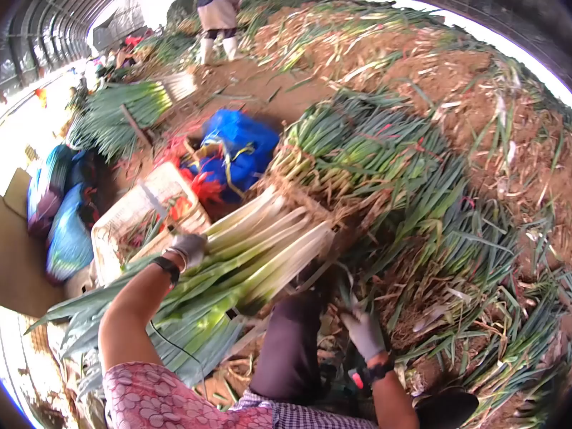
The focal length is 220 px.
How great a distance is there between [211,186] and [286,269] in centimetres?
59.6

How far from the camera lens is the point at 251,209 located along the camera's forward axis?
0.623m

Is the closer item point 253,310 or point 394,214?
point 253,310

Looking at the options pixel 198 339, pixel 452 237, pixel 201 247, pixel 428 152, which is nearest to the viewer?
pixel 198 339

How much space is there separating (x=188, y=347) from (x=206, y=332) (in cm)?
5.6

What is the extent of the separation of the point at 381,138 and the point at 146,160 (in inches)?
60.24

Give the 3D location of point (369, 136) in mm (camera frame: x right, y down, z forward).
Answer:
(416, -389, 994)

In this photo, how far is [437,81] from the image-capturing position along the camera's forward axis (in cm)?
95.9

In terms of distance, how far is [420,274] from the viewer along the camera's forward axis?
71.1 centimetres

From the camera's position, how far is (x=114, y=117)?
1101 millimetres

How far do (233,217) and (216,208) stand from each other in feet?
1.372

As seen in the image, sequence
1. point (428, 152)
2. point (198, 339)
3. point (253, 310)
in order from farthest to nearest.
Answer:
point (428, 152) → point (253, 310) → point (198, 339)

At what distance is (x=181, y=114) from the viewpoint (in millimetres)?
1506

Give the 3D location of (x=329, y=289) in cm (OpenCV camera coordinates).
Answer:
(16.0, 28.2, 77.6)

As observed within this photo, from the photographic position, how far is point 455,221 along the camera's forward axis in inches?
29.81

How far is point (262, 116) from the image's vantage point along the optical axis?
134.0cm

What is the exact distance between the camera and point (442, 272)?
0.703 metres

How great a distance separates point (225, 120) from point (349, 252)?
3.170 ft

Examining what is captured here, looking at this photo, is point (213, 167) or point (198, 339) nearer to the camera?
point (198, 339)

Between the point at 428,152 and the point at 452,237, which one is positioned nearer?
the point at 452,237

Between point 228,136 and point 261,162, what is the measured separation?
20.7 cm

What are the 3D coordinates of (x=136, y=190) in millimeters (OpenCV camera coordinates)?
(-648, -98, 789)

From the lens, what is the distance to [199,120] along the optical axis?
4.741ft
